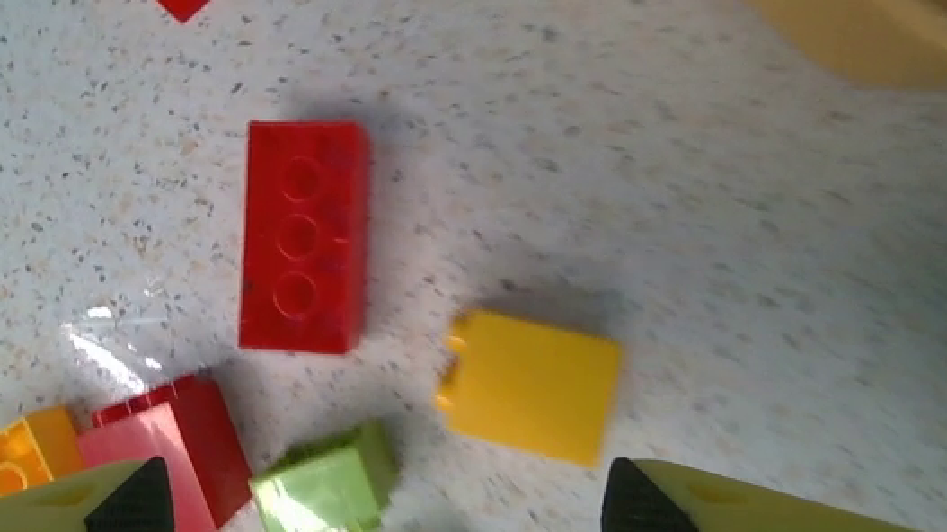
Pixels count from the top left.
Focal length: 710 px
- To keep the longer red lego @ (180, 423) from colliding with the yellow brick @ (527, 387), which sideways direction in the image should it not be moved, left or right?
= right
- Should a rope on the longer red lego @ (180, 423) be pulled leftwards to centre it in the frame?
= no
